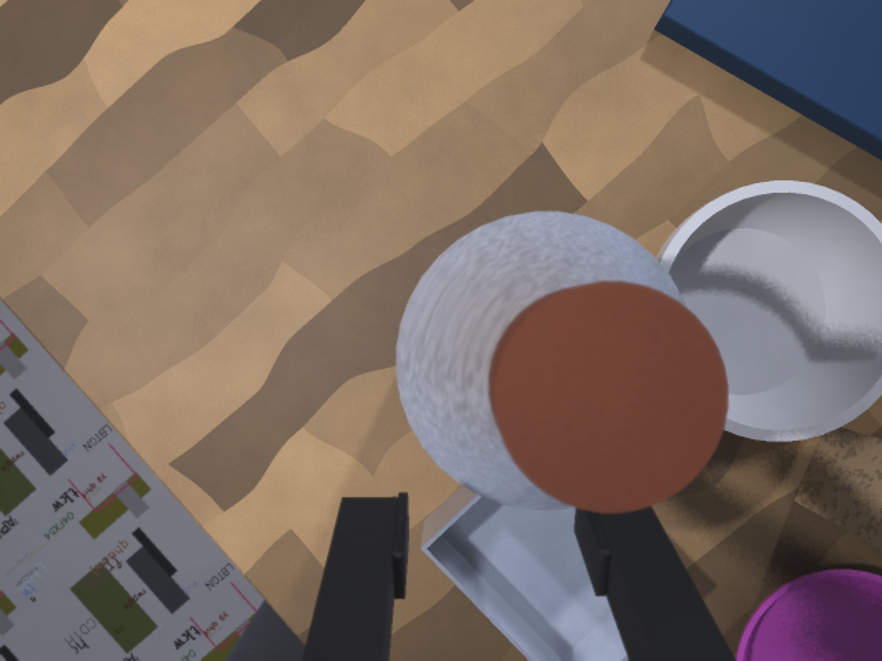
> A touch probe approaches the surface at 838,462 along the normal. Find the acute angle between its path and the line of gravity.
90°
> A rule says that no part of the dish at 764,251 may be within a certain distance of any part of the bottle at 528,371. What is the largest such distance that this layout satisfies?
1.9 centimetres
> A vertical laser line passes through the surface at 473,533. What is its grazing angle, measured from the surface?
90°
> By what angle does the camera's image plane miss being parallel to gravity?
88°
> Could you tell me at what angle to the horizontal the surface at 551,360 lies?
0°
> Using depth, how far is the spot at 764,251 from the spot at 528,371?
20.9 centimetres
